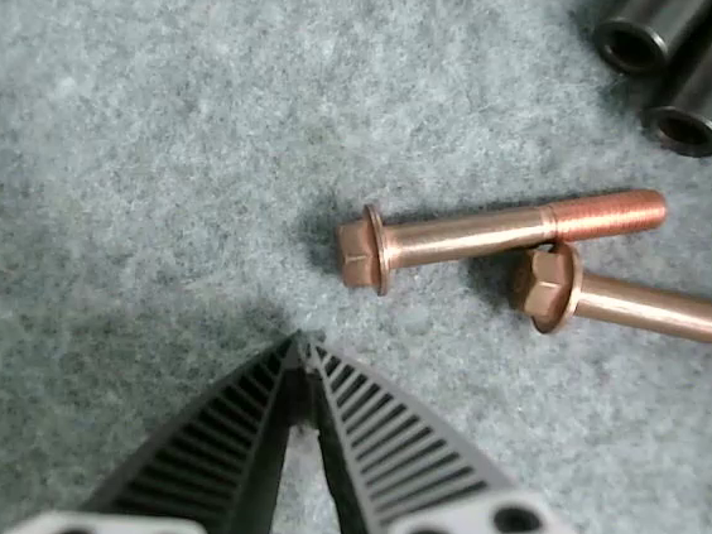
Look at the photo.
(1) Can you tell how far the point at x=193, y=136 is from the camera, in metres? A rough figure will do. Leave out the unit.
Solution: 0.14
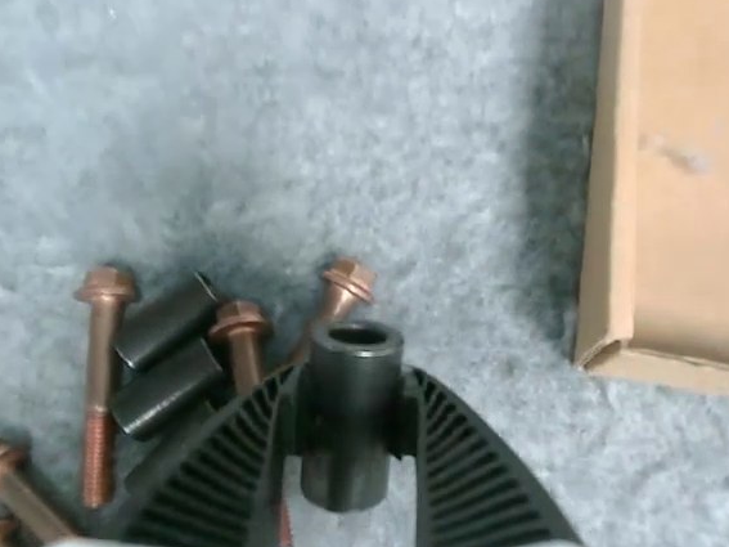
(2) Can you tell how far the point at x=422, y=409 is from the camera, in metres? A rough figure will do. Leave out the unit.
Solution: 0.11
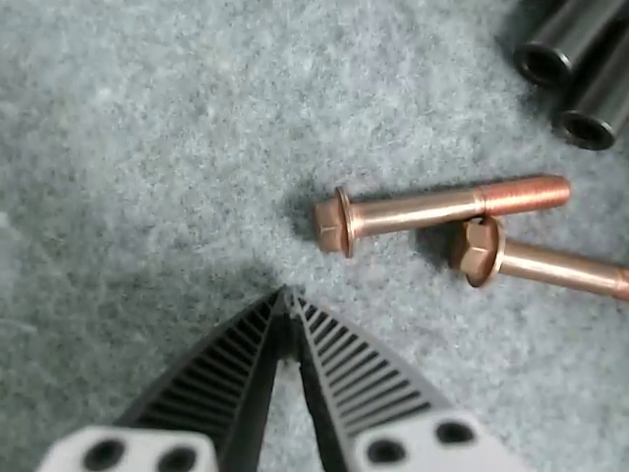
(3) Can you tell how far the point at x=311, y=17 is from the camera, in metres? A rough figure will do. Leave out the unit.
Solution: 0.14
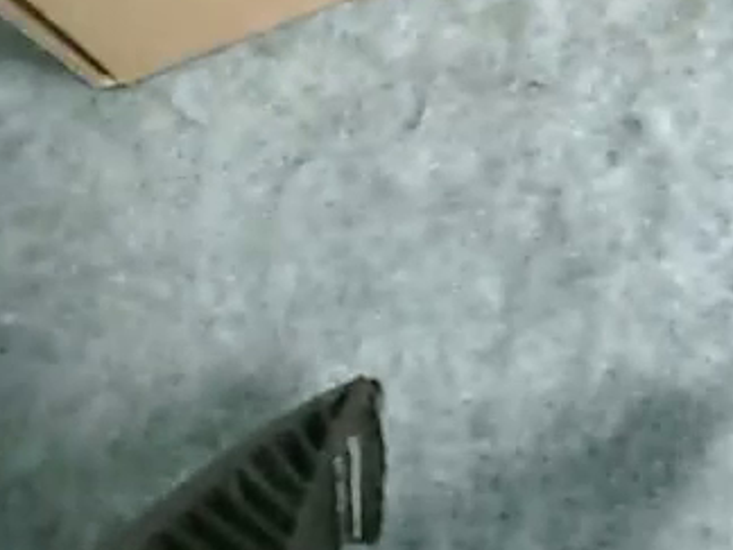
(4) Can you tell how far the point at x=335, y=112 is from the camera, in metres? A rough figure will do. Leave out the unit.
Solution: 0.16
